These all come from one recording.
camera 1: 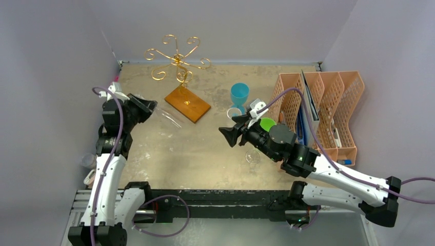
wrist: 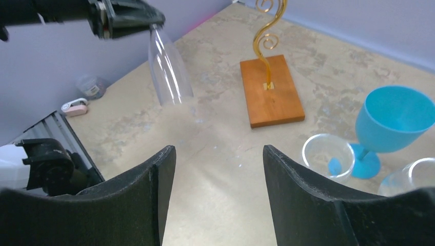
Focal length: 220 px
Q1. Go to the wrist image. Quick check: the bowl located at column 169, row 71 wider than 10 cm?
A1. Nope.

